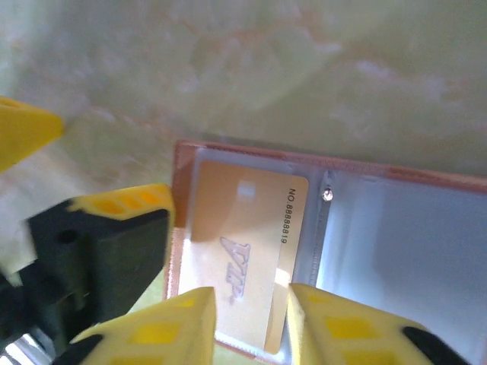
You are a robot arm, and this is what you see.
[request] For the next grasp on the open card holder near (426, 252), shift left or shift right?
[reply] right
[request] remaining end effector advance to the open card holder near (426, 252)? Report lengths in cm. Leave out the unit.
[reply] 2.4
